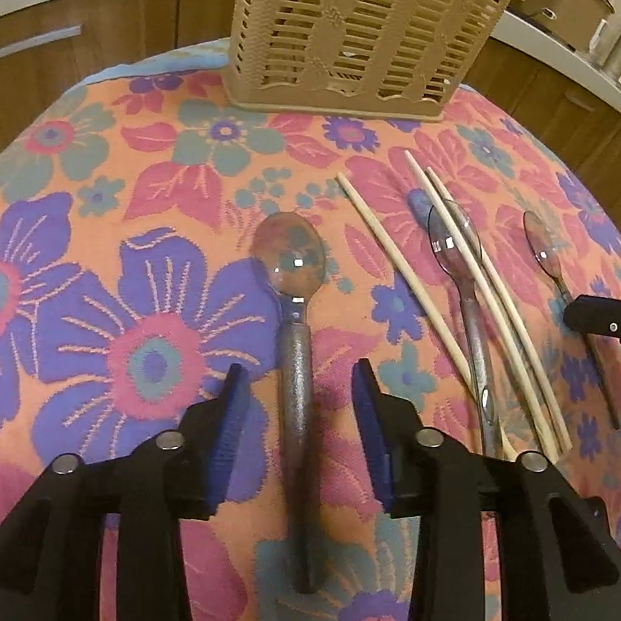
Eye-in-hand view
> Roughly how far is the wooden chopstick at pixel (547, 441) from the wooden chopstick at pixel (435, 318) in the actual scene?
9.4 cm
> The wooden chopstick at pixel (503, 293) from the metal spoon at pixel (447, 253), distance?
4.4 cm
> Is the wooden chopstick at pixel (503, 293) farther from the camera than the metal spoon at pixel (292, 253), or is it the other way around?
the wooden chopstick
